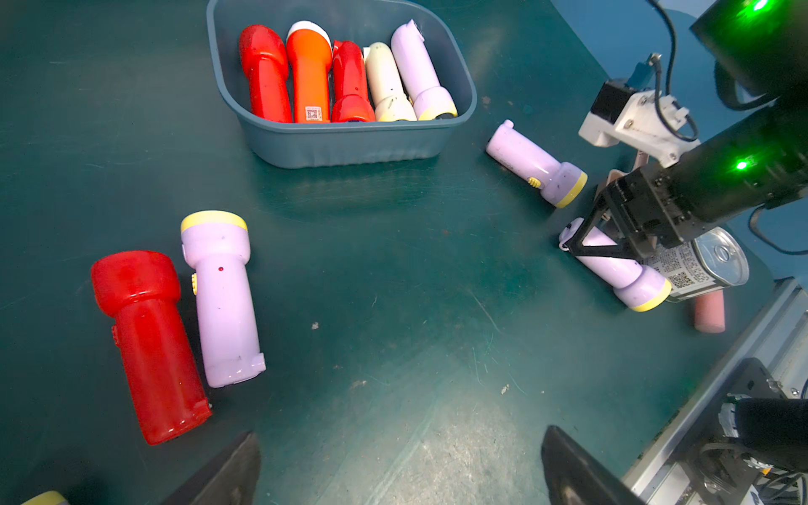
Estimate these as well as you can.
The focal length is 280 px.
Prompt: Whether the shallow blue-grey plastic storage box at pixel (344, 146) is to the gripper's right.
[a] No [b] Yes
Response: [a] No

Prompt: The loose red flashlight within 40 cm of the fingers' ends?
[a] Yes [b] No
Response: [a] Yes

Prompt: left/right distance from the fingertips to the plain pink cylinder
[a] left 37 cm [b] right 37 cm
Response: [b] right 37 cm

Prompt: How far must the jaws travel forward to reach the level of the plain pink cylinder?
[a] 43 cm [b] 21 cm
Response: [b] 21 cm

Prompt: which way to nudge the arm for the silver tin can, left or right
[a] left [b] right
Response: [b] right

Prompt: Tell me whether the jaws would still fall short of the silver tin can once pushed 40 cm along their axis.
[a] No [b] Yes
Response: [a] No

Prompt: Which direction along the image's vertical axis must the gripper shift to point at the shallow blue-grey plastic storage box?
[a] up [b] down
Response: [a] up

